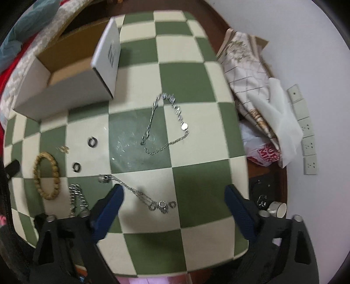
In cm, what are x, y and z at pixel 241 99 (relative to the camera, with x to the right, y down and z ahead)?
(27.3, -19.8, 47.4)

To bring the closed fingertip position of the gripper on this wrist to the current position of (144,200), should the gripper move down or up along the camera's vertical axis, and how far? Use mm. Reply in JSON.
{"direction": "down", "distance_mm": 26}

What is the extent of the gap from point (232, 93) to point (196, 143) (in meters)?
0.48

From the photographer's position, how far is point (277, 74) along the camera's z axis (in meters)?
0.50

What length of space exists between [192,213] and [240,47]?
671 mm

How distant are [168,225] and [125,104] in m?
0.17

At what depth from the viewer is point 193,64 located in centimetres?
18.7

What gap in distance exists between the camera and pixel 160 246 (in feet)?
0.47

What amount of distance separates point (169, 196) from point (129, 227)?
0.07m

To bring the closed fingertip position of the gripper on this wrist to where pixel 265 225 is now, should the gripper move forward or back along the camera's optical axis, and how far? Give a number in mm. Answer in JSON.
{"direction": "back", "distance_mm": 76}

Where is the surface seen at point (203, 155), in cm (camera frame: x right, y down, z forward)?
(3.7, 0.9, 16.6)

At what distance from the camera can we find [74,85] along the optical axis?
11.3 centimetres

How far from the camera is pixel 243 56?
18.04 inches

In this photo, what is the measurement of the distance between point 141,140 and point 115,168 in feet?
0.16

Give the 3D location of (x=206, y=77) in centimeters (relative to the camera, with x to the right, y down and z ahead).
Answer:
(5.0, -10.9, 18.5)

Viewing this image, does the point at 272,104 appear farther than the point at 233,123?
Yes

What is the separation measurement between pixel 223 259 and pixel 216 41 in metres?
1.23

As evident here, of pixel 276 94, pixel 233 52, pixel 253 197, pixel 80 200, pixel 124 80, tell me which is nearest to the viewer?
pixel 80 200

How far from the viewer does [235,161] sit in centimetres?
16.8

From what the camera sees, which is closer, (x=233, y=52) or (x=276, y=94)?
(x=276, y=94)

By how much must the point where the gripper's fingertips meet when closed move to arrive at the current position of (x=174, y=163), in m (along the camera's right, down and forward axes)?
(0.000, -0.018, 0.033)

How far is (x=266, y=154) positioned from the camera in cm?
46.3

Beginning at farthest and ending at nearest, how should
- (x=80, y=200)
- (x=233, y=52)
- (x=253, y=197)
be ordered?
1. (x=253, y=197)
2. (x=233, y=52)
3. (x=80, y=200)

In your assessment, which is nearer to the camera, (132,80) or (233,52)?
(132,80)

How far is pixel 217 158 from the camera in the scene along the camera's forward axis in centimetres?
16.7

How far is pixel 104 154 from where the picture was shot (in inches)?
6.17

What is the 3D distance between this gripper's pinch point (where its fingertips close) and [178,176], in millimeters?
31
